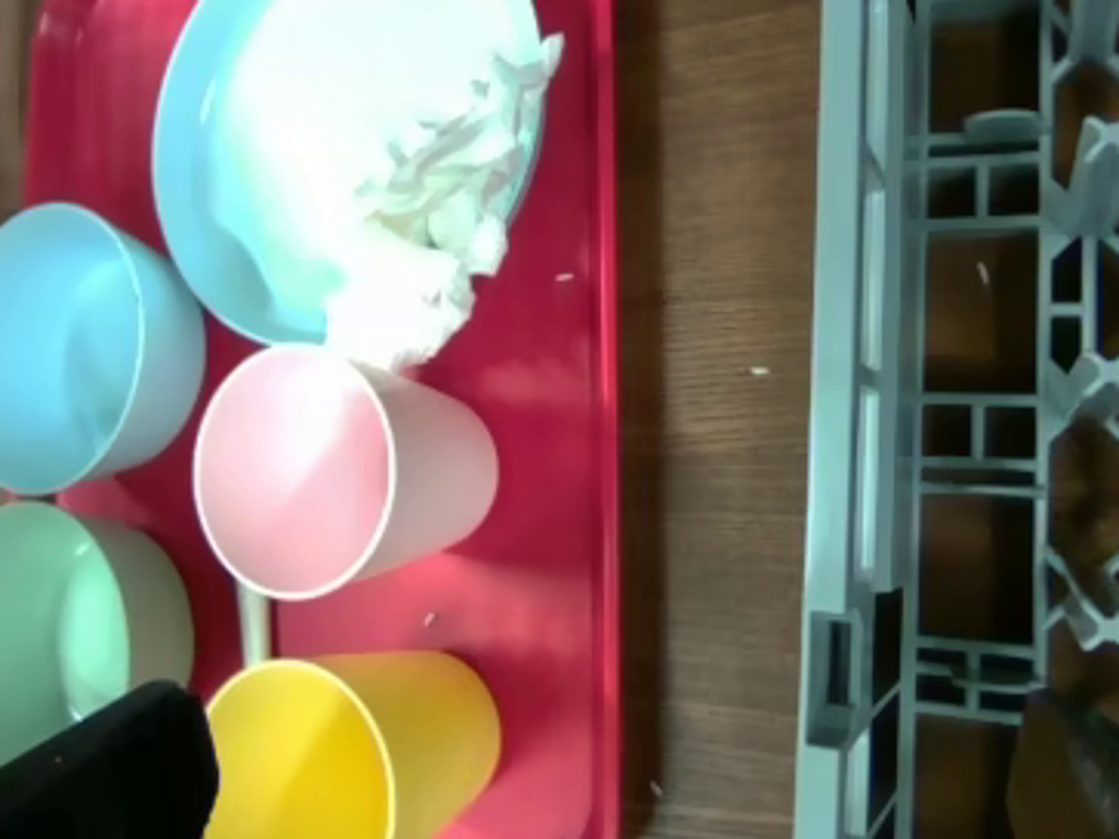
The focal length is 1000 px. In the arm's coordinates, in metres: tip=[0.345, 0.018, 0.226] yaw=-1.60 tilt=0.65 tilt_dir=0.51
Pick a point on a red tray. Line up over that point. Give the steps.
Red tray: pixel (584, 590)
Spot straight below the gripper: (828, 594)
Error right in the image: about -0.101 m
Error up in the image: about -0.013 m
Image right, in the arm's axes = (cos(yaw), sin(yaw)) = (cos(-1.60), sin(-1.60)) = (-0.029, -1.000)
Image up, in the arm's axes = (-sin(yaw), cos(yaw)) = (1.000, -0.029)
Move = error right * image right + error up * image up = -0.101 * (-0.029, -1.000) + (-0.013) * (1.000, -0.029) = (-0.010, 0.101) m
New position = tip + move = (0.345, 0.018) + (-0.010, 0.101) = (0.335, 0.119) m
Length of the move = sqrt((-0.010)^2 + 0.101^2) = 0.101 m
Lined up already (within 0.02 m)? 0.101 >= 0.02, so no
